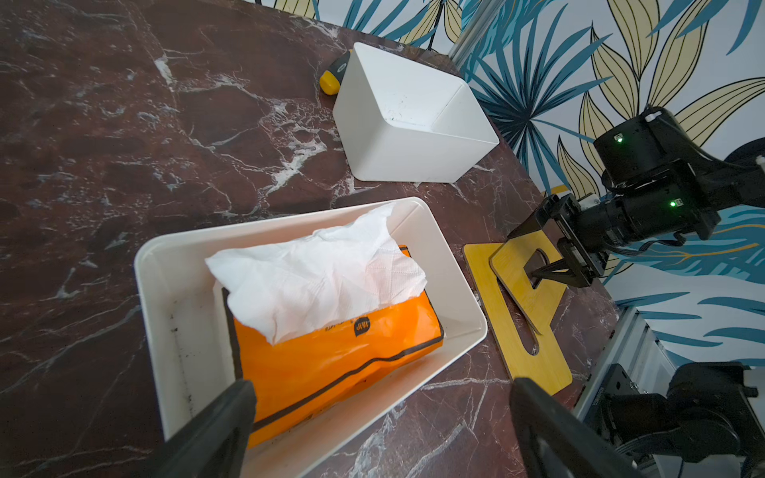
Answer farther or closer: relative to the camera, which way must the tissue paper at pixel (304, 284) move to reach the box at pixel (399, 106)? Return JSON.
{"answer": "farther"}
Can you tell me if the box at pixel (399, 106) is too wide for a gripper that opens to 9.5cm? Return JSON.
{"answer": true}
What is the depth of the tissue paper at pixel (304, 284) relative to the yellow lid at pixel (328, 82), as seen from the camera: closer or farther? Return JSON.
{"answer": "closer"}
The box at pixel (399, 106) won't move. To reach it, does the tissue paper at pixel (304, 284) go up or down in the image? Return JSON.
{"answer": "up"}
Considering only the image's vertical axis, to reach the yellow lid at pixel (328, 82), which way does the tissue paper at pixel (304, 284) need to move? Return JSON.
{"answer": "up"}
